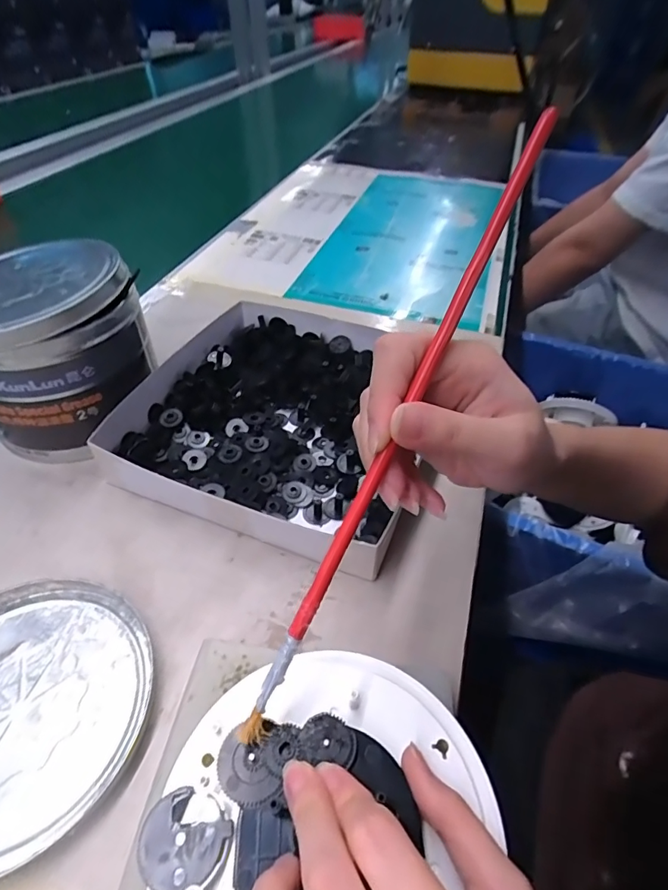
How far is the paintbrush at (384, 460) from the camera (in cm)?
17.2
